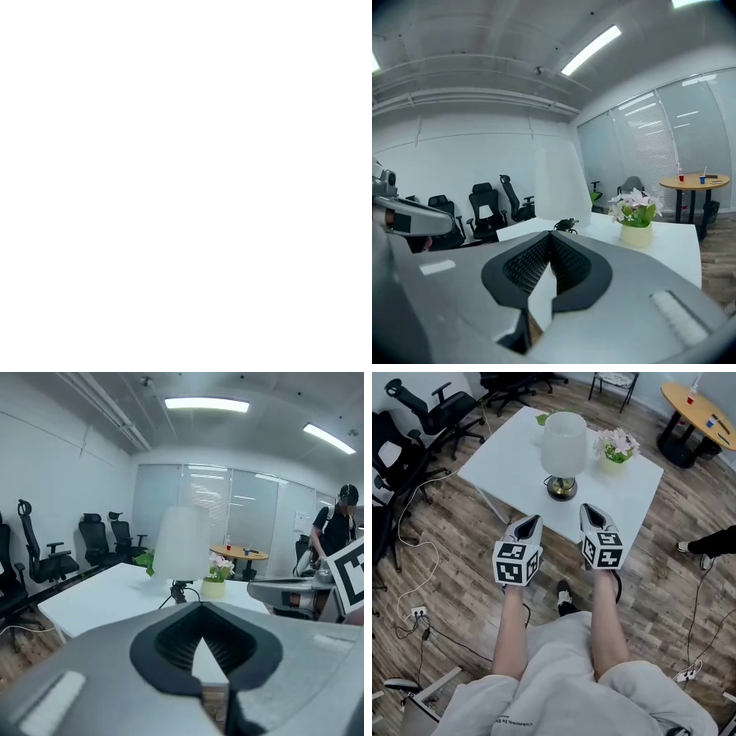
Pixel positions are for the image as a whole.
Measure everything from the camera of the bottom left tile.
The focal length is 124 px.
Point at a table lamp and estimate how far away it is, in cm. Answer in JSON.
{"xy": [180, 544], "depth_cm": 26.5}
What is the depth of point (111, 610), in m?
0.36
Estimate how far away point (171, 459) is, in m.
2.46
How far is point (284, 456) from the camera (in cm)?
220.5
